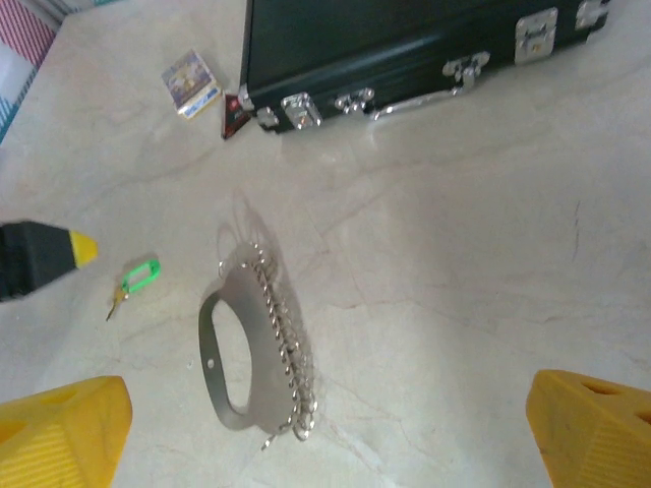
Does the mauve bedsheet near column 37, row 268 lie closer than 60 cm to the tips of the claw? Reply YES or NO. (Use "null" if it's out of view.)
null
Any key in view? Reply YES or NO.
YES
